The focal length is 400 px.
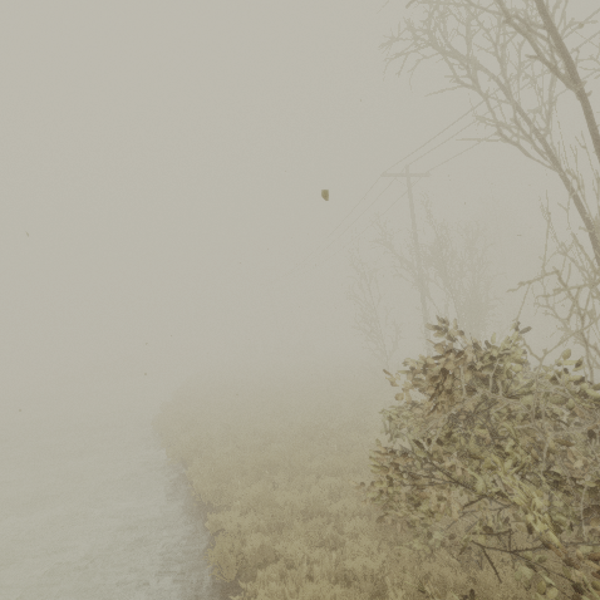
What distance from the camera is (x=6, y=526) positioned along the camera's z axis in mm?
9832

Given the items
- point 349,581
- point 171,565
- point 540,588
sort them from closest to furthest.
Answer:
point 540,588, point 349,581, point 171,565

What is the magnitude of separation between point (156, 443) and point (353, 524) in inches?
452

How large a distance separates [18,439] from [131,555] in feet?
52.6

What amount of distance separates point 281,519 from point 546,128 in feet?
29.5

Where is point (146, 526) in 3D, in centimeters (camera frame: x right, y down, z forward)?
(-356, 522, 892)

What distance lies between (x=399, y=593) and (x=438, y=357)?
9.68 feet

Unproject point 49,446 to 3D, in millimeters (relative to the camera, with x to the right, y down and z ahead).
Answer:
(-11532, 6758, 17543)

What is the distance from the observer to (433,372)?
5502mm

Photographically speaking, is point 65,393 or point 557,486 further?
point 65,393

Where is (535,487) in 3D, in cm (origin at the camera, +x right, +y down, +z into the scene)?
(304, 247, 545)

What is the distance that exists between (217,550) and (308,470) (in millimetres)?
4146

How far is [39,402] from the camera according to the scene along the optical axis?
3443 cm

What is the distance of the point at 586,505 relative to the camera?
16.6ft

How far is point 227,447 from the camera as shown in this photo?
1291 cm

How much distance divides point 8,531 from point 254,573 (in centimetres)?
730

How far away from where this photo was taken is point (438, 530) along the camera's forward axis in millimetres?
7228

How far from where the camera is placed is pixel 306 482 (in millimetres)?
9509

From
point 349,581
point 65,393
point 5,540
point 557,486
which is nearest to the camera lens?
point 557,486

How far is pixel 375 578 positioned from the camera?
6231 millimetres

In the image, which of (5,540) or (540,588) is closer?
(540,588)

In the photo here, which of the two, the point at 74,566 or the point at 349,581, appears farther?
the point at 74,566

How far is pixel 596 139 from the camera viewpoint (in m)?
5.40
